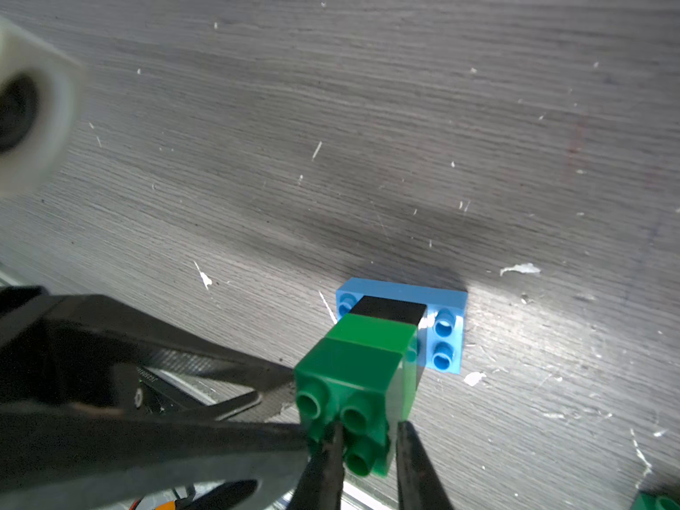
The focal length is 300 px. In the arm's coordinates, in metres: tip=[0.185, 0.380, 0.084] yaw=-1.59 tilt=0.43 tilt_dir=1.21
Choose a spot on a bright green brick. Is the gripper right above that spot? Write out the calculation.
Bright green brick: pixel (351, 378)
Going straight down, the gripper lands at: (377, 434)
Offset right in the picture ≈ -0.008 m
Offset up in the picture ≈ 0.019 m
Picture right, in the arm's axes = (cos(yaw), sin(yaw)) = (cos(-1.59), sin(-1.59)) = (-0.019, -1.000)
Picture up, in the arm's axes = (-sin(yaw), cos(yaw)) = (1.000, -0.019)
Move = offset right × picture right + offset up × picture up = -0.008 × (-0.019, -1.000) + 0.019 × (1.000, -0.019) = (0.019, 0.008) m
Goal = tip + move = (0.185, 0.380) + (0.019, 0.008) = (0.204, 0.388) m
Distance to move = √(0.019² + 0.008²) = 0.021 m
Lined up (within 0.02 m)? 0.021 ≥ 0.02, so no
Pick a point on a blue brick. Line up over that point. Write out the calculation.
Blue brick: pixel (445, 303)
Going straight down, the gripper lands at: (377, 434)
Offset right in the picture ≈ 0.009 m
Offset up in the picture ≈ 0.022 m
Picture right, in the arm's axes = (cos(yaw), sin(yaw)) = (cos(-1.59), sin(-1.59)) = (-0.019, -1.000)
Picture up, in the arm's axes = (-sin(yaw), cos(yaw)) = (1.000, -0.019)
Move = offset right × picture right + offset up × picture up = 0.009 × (-0.019, -1.000) + 0.022 × (1.000, -0.019) = (0.022, -0.009) m
Goal = tip + move = (0.185, 0.380) + (0.022, -0.009) = (0.207, 0.371) m
Distance to move = √(0.022² + (-0.009)²) = 0.024 m
Already lined up (within 0.02 m)? 0.024 ≥ 0.02, so no
